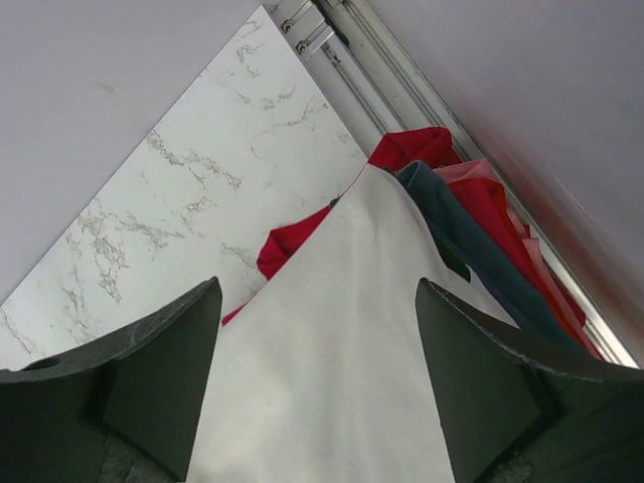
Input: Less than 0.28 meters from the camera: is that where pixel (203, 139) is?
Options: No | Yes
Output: No
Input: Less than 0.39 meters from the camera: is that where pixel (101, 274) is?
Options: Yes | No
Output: No
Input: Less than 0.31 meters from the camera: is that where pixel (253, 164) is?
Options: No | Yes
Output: No
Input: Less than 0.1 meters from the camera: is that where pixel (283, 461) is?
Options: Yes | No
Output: No
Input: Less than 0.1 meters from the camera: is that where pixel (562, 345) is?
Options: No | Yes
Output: No
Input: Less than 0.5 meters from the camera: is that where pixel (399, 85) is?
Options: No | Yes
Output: Yes
